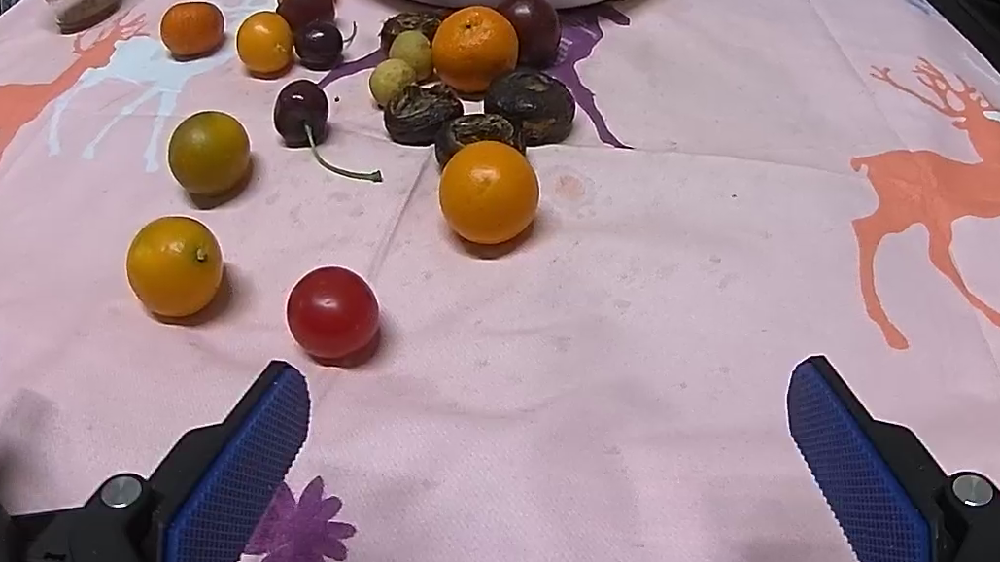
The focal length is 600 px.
(1) To reach where the orange citrus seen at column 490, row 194 sits, must the tangerine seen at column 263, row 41 move closer to the camera or farther from the camera?
Solution: closer
(2) is the red cherry tomato seen at column 333, row 313 closer to the camera than the tangerine or farther? one word please
Solution: closer
(3) left or right: which way does the red cherry tomato seen at column 333, row 313 go to reach the orange citrus?
Solution: right
(4) Does the orange citrus come in narrower than 0.02 meters? True or false?
Solution: false
(5) Could you check if the tangerine is to the left or right of the orange citrus in this image?
Solution: left
(6) To reach the tangerine in this image, which way should the orange citrus go vertically?
Solution: up
(7) For the tangerine to reach the red cherry tomato seen at column 333, row 313, which vertical direction in the image does it need to move?
Solution: down
